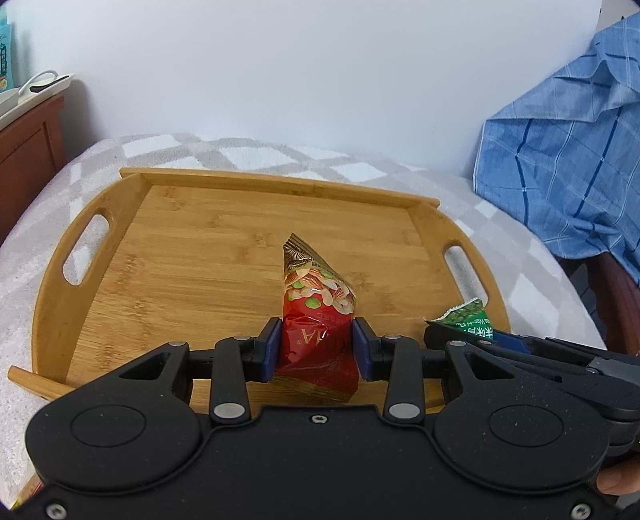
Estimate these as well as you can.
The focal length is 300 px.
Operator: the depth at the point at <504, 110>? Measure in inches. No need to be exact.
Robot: 19 in
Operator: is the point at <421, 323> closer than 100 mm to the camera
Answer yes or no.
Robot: no
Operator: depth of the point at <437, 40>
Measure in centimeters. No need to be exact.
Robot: 39 cm
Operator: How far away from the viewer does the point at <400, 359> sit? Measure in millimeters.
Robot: 86 mm
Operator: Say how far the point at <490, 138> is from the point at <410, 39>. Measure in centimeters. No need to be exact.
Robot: 25 cm
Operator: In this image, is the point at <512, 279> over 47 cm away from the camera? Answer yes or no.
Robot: no
